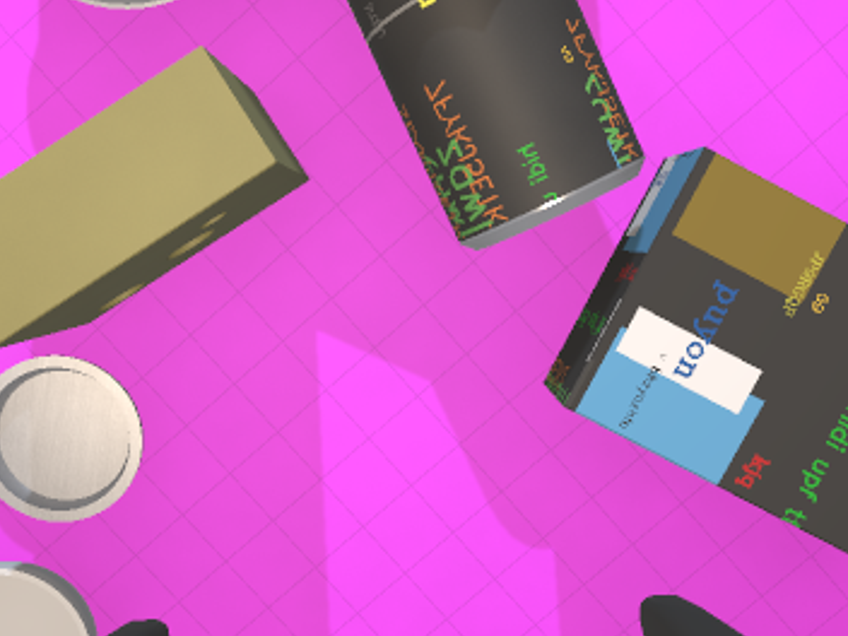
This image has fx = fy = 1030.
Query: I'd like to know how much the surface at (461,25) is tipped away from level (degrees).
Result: 12 degrees
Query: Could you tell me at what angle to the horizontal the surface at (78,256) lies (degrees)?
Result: 0 degrees
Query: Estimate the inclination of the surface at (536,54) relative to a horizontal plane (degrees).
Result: 17 degrees
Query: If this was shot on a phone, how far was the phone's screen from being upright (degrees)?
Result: 85 degrees
